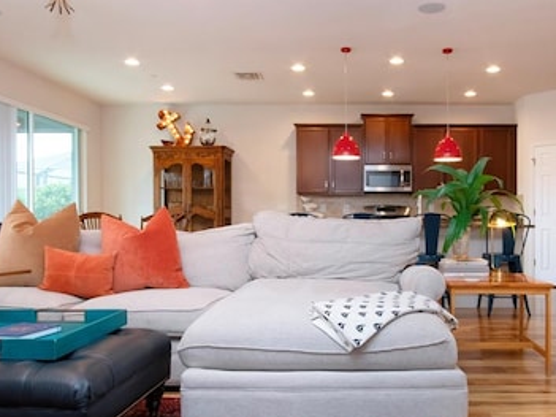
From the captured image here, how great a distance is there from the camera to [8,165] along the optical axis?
5644mm

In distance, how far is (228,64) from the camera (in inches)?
235

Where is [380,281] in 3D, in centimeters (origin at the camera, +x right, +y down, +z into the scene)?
(63, 46, 333)

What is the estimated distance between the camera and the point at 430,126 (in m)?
8.13

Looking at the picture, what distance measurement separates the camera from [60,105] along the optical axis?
22.5 feet

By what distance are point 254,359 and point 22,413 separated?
0.93 meters

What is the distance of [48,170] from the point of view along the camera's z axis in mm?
6668

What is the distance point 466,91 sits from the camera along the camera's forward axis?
296 inches

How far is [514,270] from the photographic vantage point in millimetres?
4181

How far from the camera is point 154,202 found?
7.50 metres

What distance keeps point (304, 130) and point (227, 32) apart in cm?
314

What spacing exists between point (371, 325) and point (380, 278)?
1236 mm

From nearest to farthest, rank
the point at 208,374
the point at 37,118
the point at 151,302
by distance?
the point at 208,374, the point at 151,302, the point at 37,118

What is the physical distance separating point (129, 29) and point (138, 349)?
3.63 m

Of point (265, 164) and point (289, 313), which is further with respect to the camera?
point (265, 164)

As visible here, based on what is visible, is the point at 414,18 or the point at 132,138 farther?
the point at 132,138

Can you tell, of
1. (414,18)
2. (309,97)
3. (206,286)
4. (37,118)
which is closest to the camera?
(206,286)

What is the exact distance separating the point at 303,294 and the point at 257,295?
24cm

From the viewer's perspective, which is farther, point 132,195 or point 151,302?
point 132,195

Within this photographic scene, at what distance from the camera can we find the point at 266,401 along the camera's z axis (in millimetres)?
2117

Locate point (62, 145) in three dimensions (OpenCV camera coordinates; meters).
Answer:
(-3.03, -0.89, 7.10)

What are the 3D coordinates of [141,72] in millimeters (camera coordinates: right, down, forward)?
(-1644, -1625, 6231)

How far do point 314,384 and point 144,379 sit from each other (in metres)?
0.69
